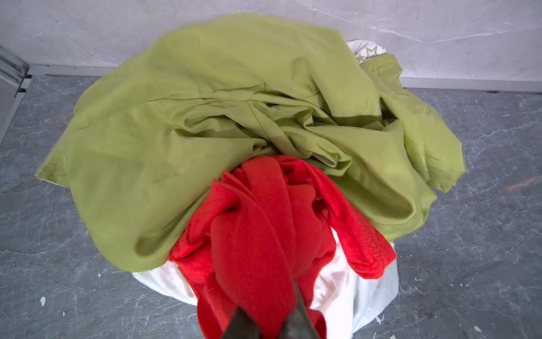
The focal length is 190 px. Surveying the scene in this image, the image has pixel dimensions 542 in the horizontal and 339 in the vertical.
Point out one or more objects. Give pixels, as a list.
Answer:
- cloth [257,222]

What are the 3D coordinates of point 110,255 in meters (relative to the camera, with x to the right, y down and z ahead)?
(-0.147, 0.081, 0.174)

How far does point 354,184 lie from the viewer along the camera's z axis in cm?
20.1

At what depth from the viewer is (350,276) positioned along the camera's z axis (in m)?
0.216

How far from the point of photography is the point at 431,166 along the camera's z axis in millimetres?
236

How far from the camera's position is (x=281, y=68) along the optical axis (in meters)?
0.175

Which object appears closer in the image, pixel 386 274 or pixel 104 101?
pixel 104 101

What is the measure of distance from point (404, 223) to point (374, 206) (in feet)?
0.101

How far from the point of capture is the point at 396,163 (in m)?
0.179

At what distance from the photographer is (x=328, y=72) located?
182 millimetres

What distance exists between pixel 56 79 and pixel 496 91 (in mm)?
814

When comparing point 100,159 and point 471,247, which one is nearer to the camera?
point 100,159

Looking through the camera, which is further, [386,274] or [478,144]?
[478,144]

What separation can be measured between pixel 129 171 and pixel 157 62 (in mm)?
104

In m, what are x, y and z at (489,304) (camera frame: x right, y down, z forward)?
(0.288, 0.177, 0.250)

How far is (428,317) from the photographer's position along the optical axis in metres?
0.246

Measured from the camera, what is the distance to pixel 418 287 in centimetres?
25.5

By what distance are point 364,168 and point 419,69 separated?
0.297 metres
